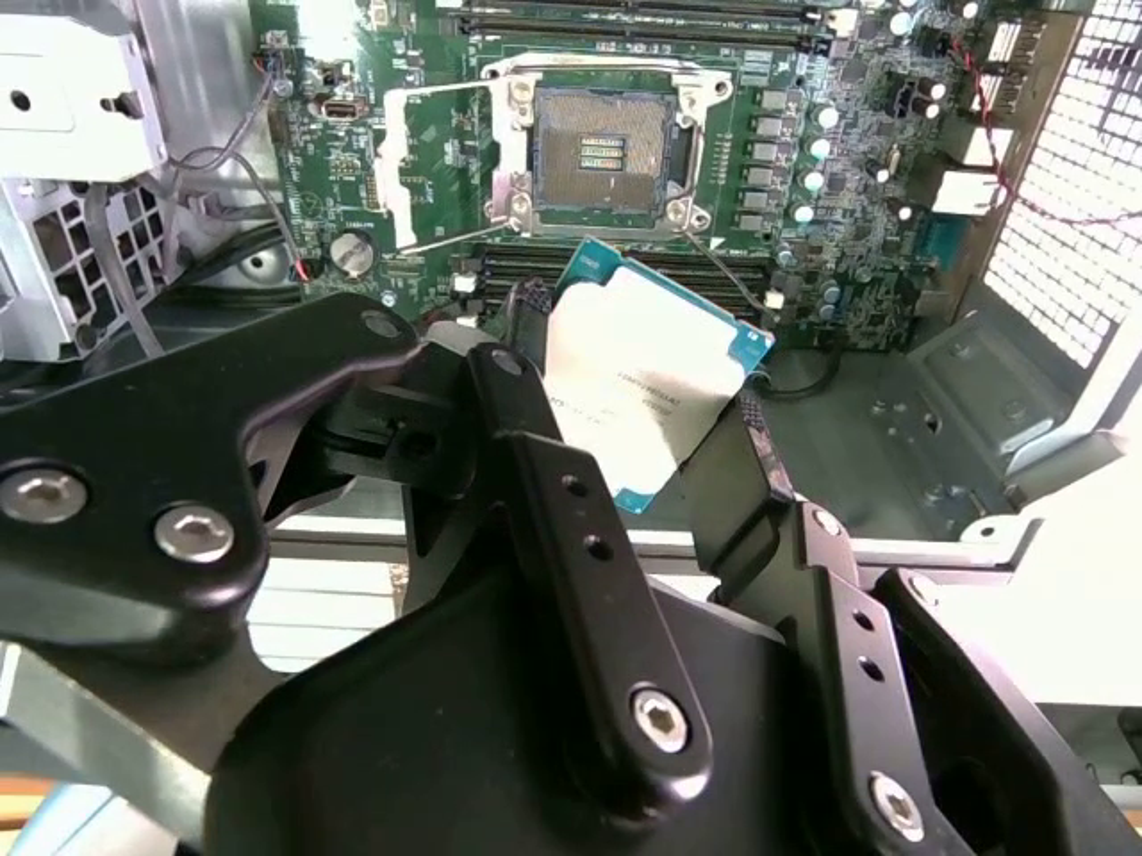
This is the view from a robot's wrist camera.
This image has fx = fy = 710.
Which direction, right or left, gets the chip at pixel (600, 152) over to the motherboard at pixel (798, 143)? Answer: Right.
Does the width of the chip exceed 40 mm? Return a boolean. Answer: True
